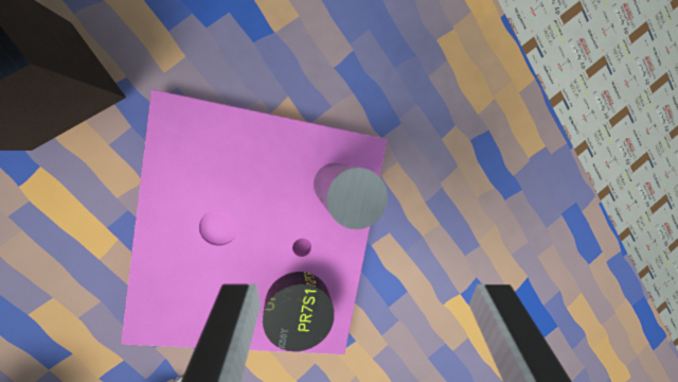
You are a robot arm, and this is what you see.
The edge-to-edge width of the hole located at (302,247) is 1.3 cm.
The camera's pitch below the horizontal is 77°.
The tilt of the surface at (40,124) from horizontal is 90°.
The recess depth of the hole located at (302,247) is 0.9 cm.
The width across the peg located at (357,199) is 2.8 cm.
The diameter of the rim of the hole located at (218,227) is 2.3 cm.
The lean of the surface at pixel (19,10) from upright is 0°.
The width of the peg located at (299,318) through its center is 4.3 cm.
